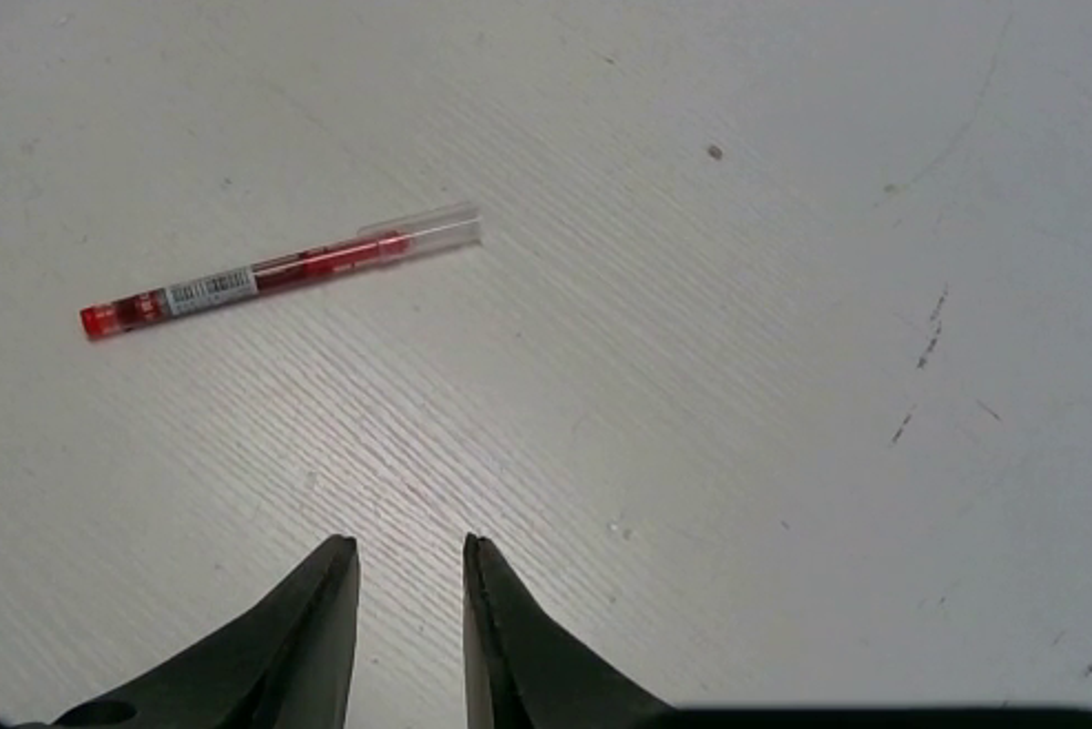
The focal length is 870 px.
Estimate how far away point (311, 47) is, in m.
0.33
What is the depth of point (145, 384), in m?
0.29
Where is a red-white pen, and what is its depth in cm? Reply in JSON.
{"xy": [413, 238], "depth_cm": 31.0}
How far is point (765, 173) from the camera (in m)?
0.34
